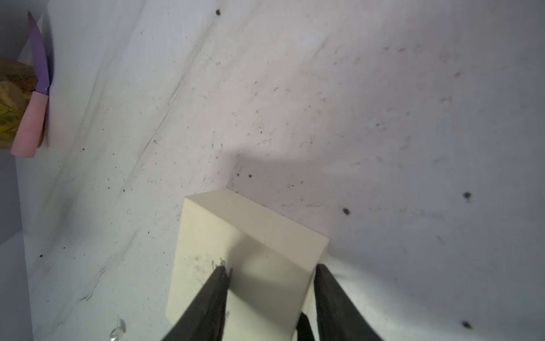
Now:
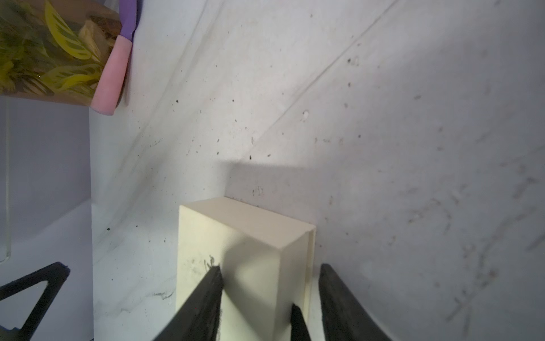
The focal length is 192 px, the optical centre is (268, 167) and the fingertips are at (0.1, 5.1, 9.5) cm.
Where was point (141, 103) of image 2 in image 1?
[60, 145]
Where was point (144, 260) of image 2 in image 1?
[72, 275]
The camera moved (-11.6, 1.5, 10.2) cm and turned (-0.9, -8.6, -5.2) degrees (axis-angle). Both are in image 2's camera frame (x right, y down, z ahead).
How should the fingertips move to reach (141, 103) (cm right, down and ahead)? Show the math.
In image 1: (60, 145)
Lens distortion: small, but non-square pixels can throw off triangulation
Depth ≈ 25.4 cm
Right of the camera ≈ -16.9 cm
Down from the camera ≈ -7.8 cm
From the fingertips = (right, down, depth) − fingertips = (-16.9, -7.8, 25.4) − (0.1, 5.1, 9.5) = (-17.0, -12.9, 15.9) cm
Between the fingers? no
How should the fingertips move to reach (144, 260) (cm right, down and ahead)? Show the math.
In image 1: (72, 275)
Lens distortion: small
Without the rotation = (72, 275) rotated by (0.9, 8.6, 5.2) degrees = (117, 243)
Parallax in x = 117 − 144 = -27 px
Pixels from centre = 117 − 268 = -151 px
Depth = (focal length × move right − pixels from centre × move ahead) / parallax = (192 × (-11.6) − (-151) × 10.2) / (-27) = (-2227.2 − (-1540.2)) / (-27) = -687 / (-27) = 25.4 cm
Right of the camera ≈ -16.5 cm
Down from the camera ≈ 11.6 cm
From the fingertips = (right, down, depth) − fingertips = (-16.5, 11.6, 25.4) − (0.1, 5.1, 9.5) = (-16.6, 6.5, 15.9) cm
Between the fingers? no
